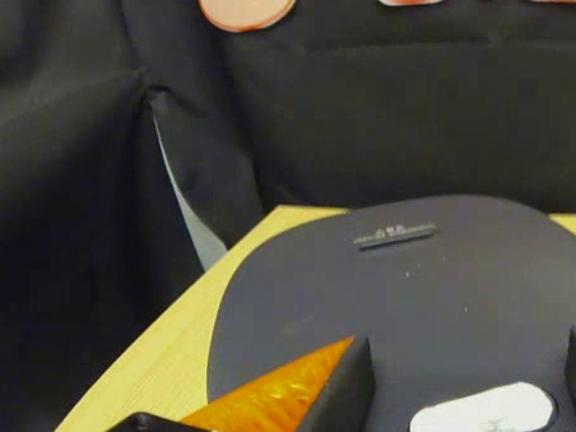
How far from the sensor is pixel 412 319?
179mm

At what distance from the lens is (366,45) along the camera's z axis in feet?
1.96

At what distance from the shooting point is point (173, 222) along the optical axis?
3.490 ft

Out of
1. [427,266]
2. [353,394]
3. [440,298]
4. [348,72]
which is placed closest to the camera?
[353,394]

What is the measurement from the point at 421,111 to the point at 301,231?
1.455ft

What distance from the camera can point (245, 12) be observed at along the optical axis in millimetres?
692

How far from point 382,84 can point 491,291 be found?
1.741ft

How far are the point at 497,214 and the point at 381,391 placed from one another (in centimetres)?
15.1

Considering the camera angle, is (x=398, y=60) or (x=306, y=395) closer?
(x=306, y=395)

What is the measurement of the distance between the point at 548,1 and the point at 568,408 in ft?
1.89

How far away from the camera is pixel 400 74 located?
1.940ft

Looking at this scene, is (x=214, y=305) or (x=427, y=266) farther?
(x=214, y=305)

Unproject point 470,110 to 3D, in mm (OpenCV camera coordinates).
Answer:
(275, -188, 561)

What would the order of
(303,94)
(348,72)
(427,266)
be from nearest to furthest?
(427,266), (348,72), (303,94)

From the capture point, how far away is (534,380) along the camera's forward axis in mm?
127

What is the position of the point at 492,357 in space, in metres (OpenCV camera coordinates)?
(0.078, 0.069, 0.144)

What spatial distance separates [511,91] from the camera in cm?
50.8

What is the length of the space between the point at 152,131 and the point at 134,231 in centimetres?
26.5

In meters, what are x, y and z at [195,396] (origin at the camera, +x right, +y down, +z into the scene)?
(-0.122, 0.218, 0.404)

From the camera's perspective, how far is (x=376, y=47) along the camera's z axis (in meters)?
0.59

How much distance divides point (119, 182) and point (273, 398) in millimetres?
885

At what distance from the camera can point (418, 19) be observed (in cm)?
52.4

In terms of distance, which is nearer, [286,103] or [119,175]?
[286,103]
